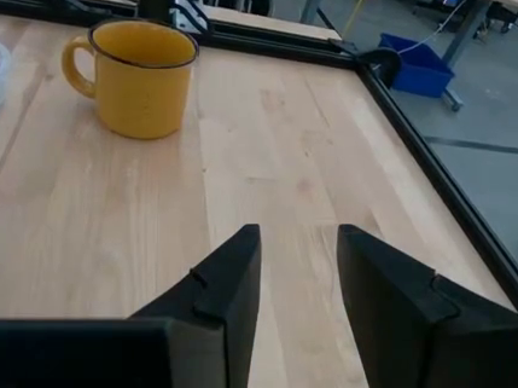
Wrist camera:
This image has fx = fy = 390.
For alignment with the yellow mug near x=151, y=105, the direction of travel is left.
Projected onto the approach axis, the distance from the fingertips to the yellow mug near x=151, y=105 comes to 305 mm.
